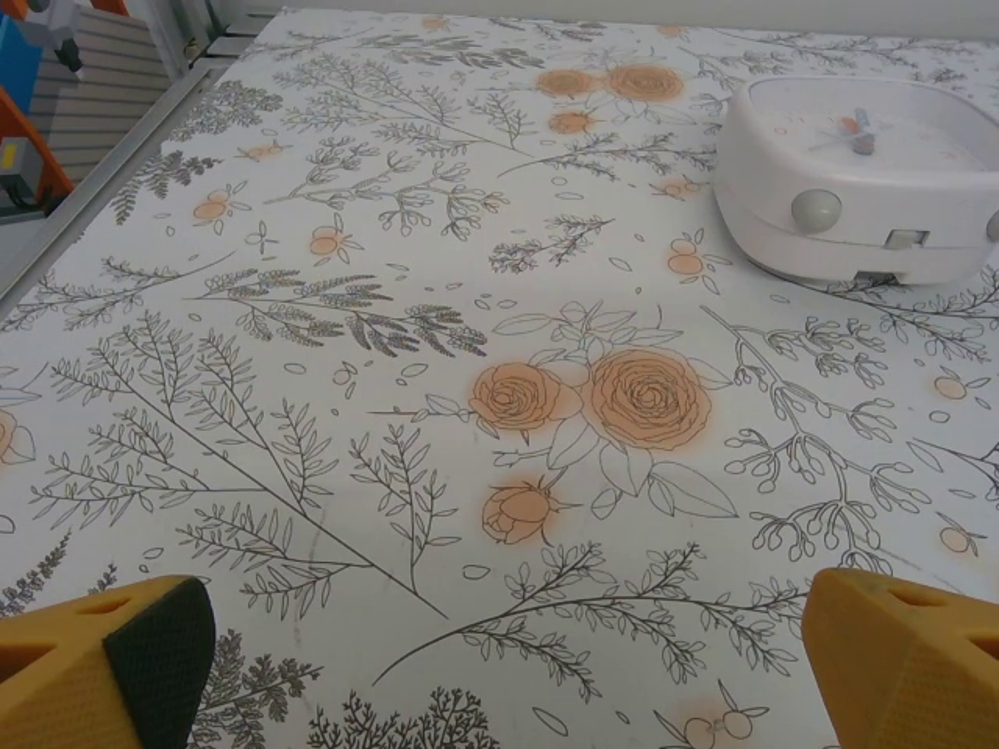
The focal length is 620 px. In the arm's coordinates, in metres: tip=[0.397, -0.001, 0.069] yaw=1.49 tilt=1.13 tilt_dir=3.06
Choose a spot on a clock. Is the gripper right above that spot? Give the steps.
Clock: pixel (848, 178)
Spot straight below the gripper: (505, 698)
Error right in the picture ~ 0.105 m
Error up in the picture ~ 0.131 m
Picture right, in the arm's axes = (cos(yaw), sin(yaw)) = (cos(1.49), sin(1.49)) = (0.081, 0.997)
Picture up, in the arm's axes = (-sin(yaw), cos(yaw)) = (-0.997, 0.081)
Move = error right * picture right + error up * picture up = 0.105 * (0.081, 0.997) + 0.131 * (-0.997, 0.081) = (-0.122, 0.115) m
Goal = tip + move = (0.397, -0.001) + (-0.122, 0.115) = (0.275, 0.114) m
Length of the move = sqrt((-0.122)**2 + 0.115**2) = 0.168 m
Lined up (within 0.02 m)? 0.168 >= 0.02, so no
